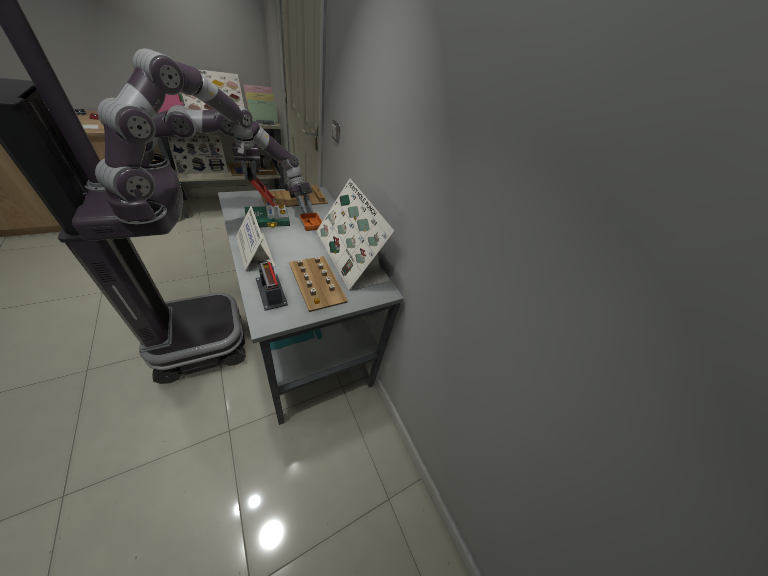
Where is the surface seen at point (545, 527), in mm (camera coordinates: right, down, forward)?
(445, 660, 760)

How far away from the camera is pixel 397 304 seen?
115.7cm

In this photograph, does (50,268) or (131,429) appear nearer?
(131,429)

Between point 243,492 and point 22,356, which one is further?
point 22,356

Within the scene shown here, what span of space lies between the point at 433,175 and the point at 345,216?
47.9 cm

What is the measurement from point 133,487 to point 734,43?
2064mm

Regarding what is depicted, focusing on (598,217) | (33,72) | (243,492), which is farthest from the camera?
(243,492)

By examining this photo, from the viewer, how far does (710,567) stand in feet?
1.522

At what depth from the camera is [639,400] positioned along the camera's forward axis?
0.502 metres

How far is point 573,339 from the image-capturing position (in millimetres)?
583

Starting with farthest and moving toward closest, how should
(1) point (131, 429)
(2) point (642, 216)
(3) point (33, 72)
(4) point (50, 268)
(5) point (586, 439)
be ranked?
(4) point (50, 268) > (1) point (131, 429) > (3) point (33, 72) > (5) point (586, 439) > (2) point (642, 216)

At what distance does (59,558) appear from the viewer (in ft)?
3.305

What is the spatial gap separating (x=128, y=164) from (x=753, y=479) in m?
1.437

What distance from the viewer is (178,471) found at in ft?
4.069

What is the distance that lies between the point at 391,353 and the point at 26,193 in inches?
105.68

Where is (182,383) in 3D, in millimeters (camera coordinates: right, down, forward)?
(-1099, 521, 1505)

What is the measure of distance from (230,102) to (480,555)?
190.7cm

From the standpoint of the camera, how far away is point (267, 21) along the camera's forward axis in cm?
209.7

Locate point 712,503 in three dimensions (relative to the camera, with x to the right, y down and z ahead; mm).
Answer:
(529, 347, 444)

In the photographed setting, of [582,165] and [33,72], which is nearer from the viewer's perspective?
[582,165]

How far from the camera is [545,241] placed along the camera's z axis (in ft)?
1.939

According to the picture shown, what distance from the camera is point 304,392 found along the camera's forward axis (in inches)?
62.52

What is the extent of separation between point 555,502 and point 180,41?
331.8 cm
